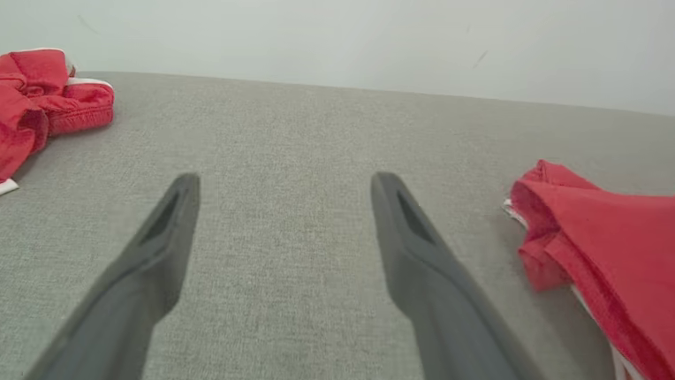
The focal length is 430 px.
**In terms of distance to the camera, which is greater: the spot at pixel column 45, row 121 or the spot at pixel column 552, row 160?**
The farther one is the spot at pixel column 552, row 160.

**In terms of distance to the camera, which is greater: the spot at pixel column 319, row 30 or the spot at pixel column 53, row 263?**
The farther one is the spot at pixel column 319, row 30.

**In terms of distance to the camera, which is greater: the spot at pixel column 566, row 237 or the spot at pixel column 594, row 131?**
The farther one is the spot at pixel column 594, row 131.

